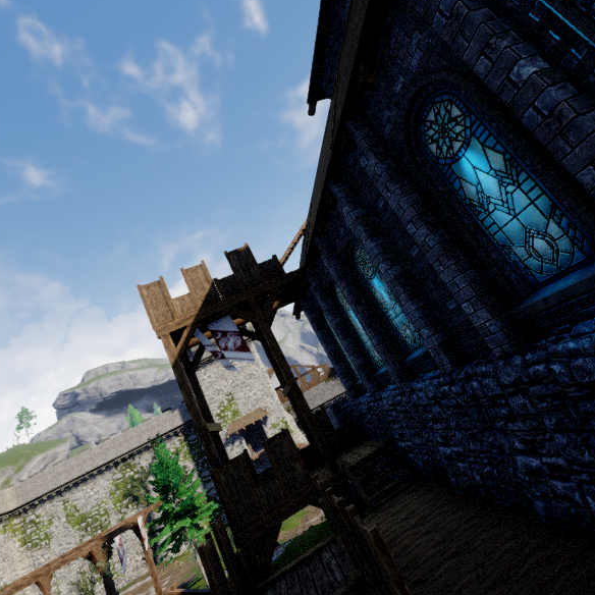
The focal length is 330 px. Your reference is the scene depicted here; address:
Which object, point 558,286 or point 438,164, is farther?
point 438,164

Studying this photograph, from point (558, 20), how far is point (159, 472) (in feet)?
104

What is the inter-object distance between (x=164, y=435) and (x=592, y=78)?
51.1 meters

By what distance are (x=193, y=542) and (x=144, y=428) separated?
23533 mm

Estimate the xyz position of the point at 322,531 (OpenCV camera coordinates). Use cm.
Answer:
(121, 1138, 1598)

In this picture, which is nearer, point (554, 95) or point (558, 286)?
point (554, 95)

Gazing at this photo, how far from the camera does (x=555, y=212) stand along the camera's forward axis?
15.0 feet

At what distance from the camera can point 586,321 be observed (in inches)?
186

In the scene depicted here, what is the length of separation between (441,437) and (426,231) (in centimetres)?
562

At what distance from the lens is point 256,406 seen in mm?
44823

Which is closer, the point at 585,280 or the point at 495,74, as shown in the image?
the point at 495,74

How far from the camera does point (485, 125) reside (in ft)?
16.4

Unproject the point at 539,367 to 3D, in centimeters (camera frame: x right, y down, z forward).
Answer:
(388, 112, 521)

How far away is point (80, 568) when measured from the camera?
3917 cm

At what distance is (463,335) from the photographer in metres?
7.35

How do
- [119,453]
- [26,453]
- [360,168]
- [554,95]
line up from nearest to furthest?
1. [554,95]
2. [360,168]
3. [119,453]
4. [26,453]

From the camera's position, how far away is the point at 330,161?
8396mm

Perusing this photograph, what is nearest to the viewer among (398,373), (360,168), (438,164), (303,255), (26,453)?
(438,164)

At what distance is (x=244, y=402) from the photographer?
4483cm

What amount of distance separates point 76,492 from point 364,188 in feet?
173

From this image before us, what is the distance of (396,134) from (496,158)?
2.28 metres

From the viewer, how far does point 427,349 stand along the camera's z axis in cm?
867

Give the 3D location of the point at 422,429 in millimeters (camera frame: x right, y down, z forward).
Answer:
(3780, 3999, 9897)
